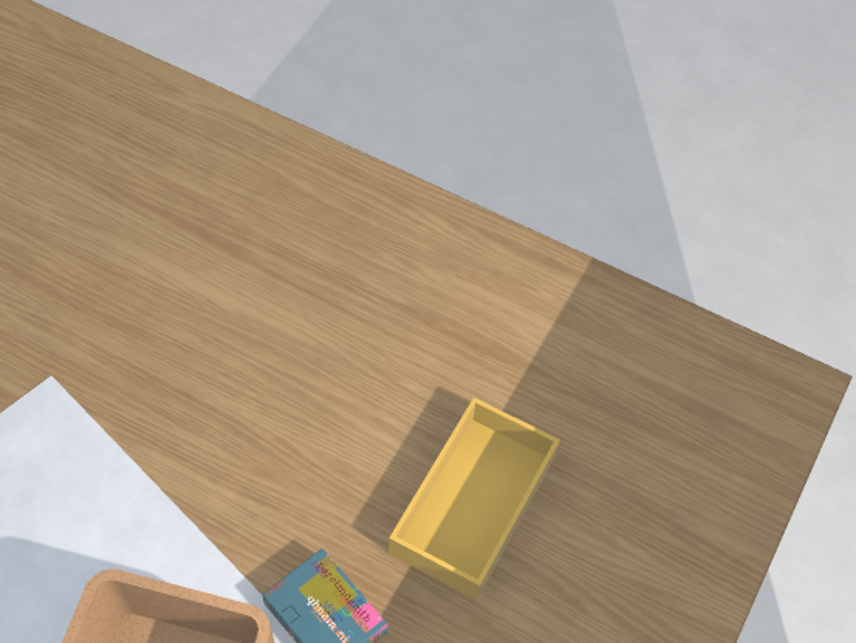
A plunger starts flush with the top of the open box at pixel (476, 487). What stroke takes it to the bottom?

Approximately 3 centimetres.

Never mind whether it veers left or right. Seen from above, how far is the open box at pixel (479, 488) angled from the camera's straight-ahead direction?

Approximately 25°.

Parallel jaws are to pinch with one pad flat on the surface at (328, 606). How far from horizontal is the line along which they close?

Approximately 90°.

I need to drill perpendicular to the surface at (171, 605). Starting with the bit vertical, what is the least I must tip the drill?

Approximately 90°.

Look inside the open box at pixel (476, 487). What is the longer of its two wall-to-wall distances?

Approximately 12 centimetres.

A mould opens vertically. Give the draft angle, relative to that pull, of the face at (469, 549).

Approximately 90°.

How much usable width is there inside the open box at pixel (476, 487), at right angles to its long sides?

Approximately 7 centimetres.

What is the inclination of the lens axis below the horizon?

Approximately 58°.

